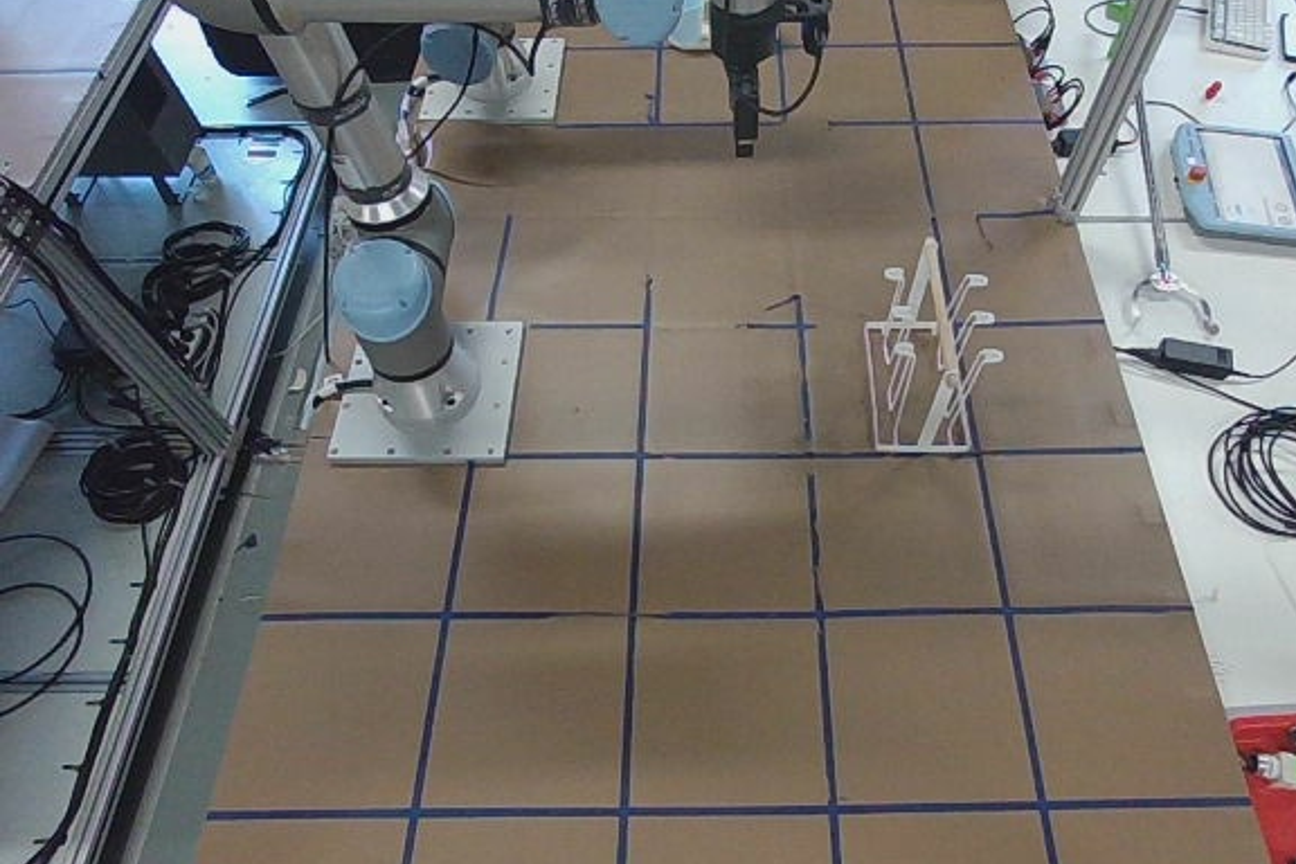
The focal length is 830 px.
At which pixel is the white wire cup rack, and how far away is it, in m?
(921, 383), 1.230 m
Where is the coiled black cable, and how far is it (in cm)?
(1272, 471), 121.1 cm
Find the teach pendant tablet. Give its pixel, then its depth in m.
(1231, 183), 1.518 m
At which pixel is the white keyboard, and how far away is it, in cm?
(1240, 21), 175.8 cm
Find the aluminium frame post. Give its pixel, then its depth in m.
(1150, 16), 1.104 m
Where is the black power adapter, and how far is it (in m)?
(1207, 358), 1.332 m
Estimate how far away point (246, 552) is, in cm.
199.8
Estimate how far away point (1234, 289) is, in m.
1.429
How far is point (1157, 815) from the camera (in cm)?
93.5
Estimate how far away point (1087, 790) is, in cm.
95.1
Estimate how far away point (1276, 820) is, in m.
0.995
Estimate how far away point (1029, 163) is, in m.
1.474
